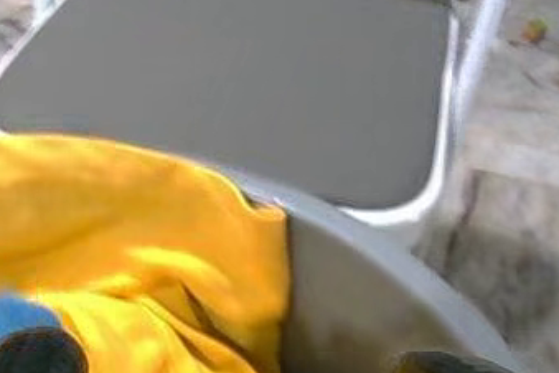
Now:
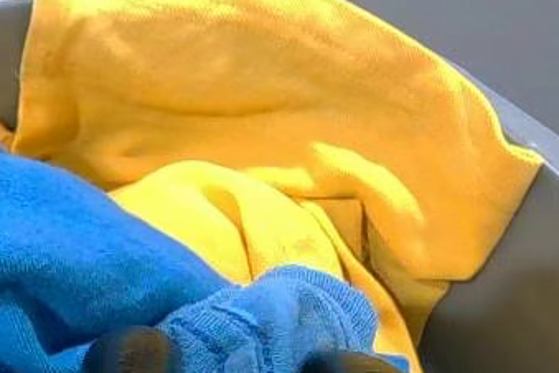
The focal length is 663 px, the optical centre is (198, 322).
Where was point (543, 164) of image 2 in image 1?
[288, 216]
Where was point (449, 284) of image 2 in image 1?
[277, 325]
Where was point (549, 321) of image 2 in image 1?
[352, 329]
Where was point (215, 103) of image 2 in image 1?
[35, 243]
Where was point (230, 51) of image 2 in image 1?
[29, 203]
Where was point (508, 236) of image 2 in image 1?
[296, 274]
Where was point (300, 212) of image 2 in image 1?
[129, 306]
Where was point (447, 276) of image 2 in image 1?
[267, 319]
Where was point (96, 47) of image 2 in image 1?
out of view
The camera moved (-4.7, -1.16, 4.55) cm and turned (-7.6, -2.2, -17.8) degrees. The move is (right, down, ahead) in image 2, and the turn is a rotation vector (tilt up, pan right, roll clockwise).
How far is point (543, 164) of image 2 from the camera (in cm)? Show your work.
In image 1: (288, 216)
Lens distortion: small
With the camera's turn undone = (288, 216) rotated by (7.6, 2.2, 17.8) degrees = (360, 162)
Disparity in x = 360 − 543 = -183 px
Pixels from centre = 360 − 198 = 162 px
Depth = (focal length × move right − pixels from centre × move ahead) / disparity = (663 × (-4.7) − 162 × 4.55) / (-183) = (-3116.1 − 737.1) / (-183) = -3853.2 / (-183) = 21.1 cm
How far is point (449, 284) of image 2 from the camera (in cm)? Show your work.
In image 1: (277, 325)
Lens distortion: small
With the camera's turn undone = (277, 325) rotated by (7.6, 2.2, 17.8) degrees = (312, 266)
Disparity in x = 312 − 449 = -137 px
Pixels from centre = 312 − 198 = 114 px
Depth = (focal length × move right − pixels from centre × move ahead) / disparity = (663 × (-4.7) − 114 × 4.55) / (-137) = (-3116.1 − 518.7) / (-137) = -3634.8 / (-137) = 26.5 cm
